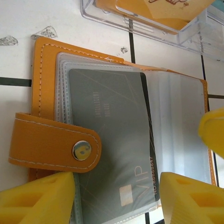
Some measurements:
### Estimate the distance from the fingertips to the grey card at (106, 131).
2.8 cm in a straight line.

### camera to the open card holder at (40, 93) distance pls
The camera is 9.3 cm from the open card holder at (40, 93).

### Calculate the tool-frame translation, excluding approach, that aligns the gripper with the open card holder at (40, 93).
Needs 3.8 cm left and 4.0 cm up to point at the open card holder at (40, 93).

